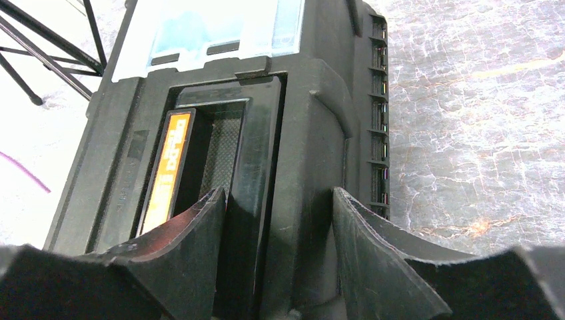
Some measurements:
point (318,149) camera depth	13.8 cm
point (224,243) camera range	13.0 cm
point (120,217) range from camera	15.5 cm
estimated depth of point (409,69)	33.7 cm
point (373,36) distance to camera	22.2 cm
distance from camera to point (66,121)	54.9 cm
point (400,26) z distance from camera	35.9 cm
